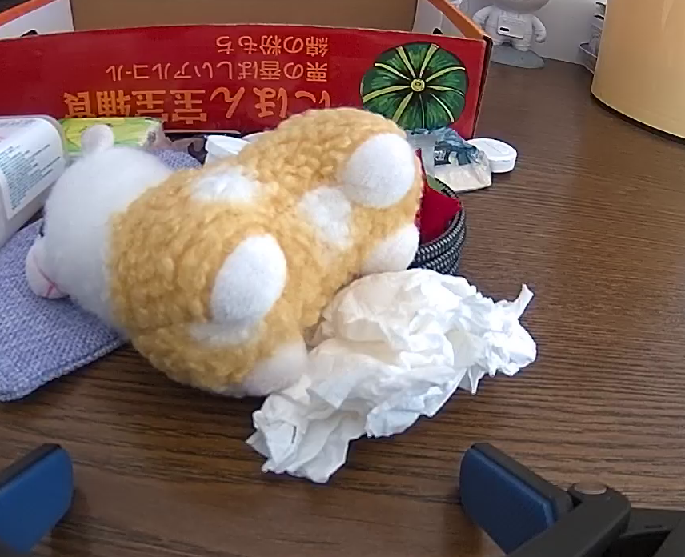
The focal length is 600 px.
(1) Estimate the real-world distance between the surface at (378, 314) and the surface at (533, 47). No need to be exact.
Solution: 0.56 m.
(2) From this vantage point, how far off is the surface at (184, 424)? No need to be exact.
Solution: 0.17 m.
(3) depth of the surface at (533, 47) relative to the surface at (378, 314), how much more
No need to be exact.
Solution: 0.45 m.
(4) Between the surface at (111, 13) and the surface at (330, 518), what's closest to the camera?
Solution: The surface at (330, 518).
